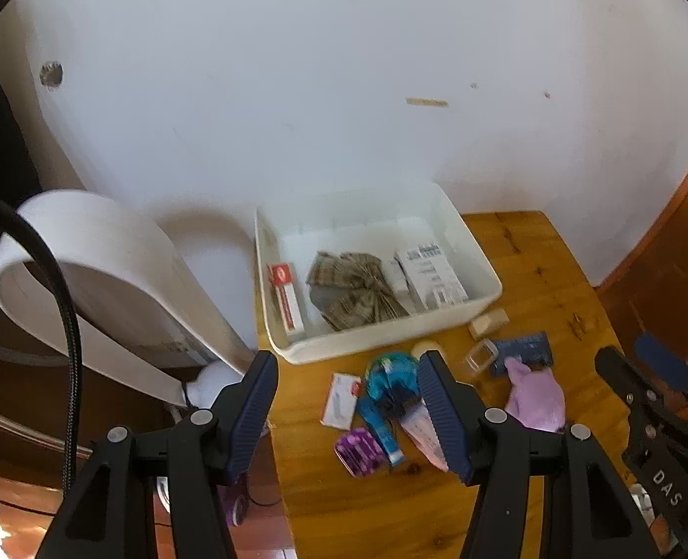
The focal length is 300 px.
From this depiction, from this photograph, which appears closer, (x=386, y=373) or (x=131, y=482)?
(x=131, y=482)

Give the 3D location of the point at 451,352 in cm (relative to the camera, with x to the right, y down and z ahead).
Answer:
(16.3, 11.0, 43.2)

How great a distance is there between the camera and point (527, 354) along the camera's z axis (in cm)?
40.2

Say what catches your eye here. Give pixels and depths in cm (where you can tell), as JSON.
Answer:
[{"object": "red-and-white carton", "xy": [288, 300]}, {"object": "dark blue packet", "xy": [525, 352]}, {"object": "lilac plush toy", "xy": [537, 399], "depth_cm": 33.2}, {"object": "pink striped box", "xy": [424, 431], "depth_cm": 32.2}, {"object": "white printed box", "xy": [431, 273]}, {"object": "white wall", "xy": [295, 98]}]

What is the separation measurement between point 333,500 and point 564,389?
1.372ft

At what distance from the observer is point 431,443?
12.18 inches

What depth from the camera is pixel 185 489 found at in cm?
5.3

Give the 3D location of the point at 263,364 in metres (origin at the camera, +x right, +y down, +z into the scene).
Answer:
(-0.031, 0.032, 0.109)

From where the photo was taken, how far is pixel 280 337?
1.258ft

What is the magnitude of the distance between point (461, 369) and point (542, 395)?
5.18 inches

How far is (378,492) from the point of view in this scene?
314mm

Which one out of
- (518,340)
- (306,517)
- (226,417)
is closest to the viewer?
(226,417)

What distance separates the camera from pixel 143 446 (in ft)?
0.222

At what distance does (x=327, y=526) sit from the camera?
0.284 metres

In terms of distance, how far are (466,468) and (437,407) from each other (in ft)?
0.098

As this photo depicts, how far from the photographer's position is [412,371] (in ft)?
1.212

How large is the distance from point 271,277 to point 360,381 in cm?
19.8

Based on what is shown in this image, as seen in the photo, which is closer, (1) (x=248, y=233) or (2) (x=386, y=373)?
(2) (x=386, y=373)
